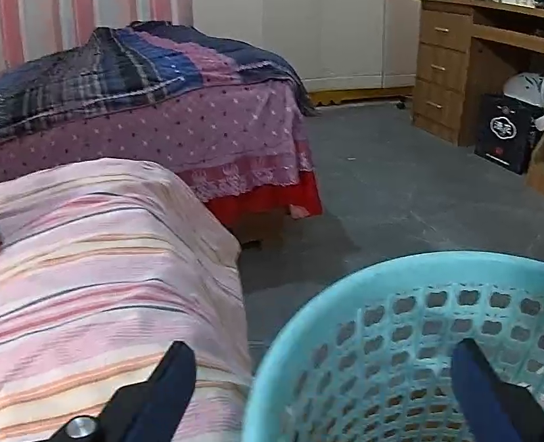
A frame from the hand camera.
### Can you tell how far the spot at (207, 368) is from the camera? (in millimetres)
approx. 208 mm

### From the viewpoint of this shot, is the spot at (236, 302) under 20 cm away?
no

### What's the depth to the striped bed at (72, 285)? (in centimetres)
approx. 24.4 cm

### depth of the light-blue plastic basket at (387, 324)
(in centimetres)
approx. 25.1 cm

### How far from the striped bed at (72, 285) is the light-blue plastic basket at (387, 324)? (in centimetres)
approx. 21.0 cm

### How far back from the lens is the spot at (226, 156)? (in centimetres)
approx. 92.3 cm

